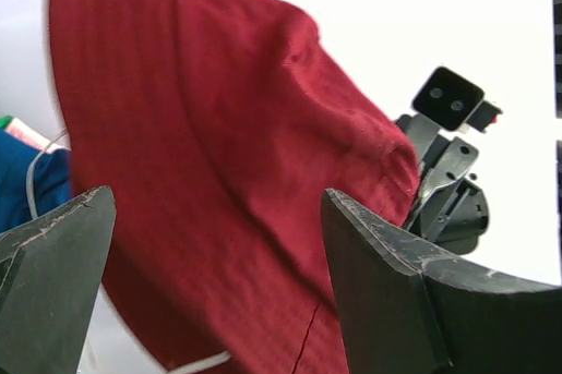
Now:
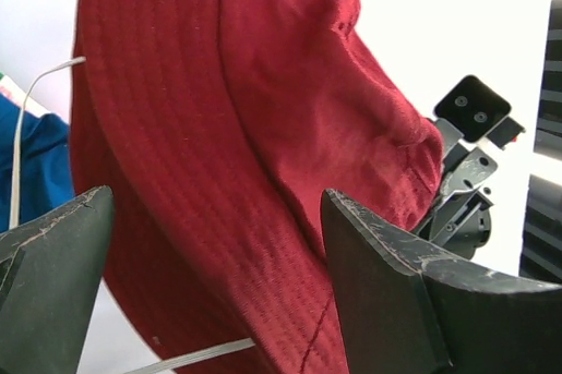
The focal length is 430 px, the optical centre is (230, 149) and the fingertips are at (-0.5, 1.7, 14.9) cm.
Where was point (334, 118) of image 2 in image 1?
[296, 147]
